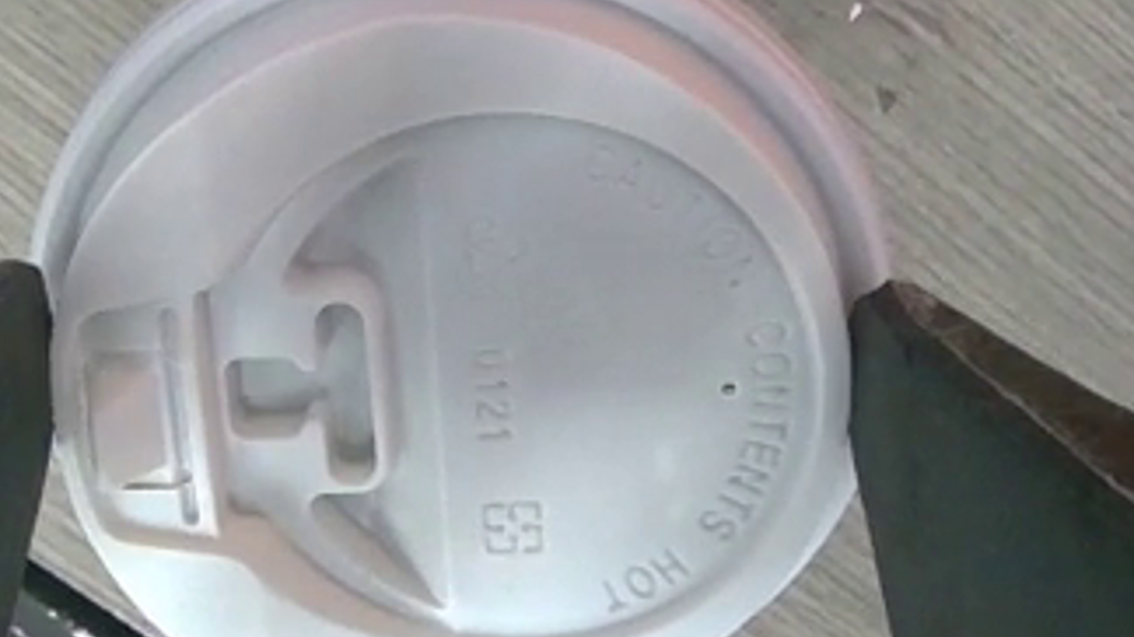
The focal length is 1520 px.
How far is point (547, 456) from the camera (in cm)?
14.9
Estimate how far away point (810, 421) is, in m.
0.146
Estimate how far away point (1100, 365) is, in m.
0.255
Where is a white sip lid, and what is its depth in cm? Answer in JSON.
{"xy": [460, 246], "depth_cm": 14.3}
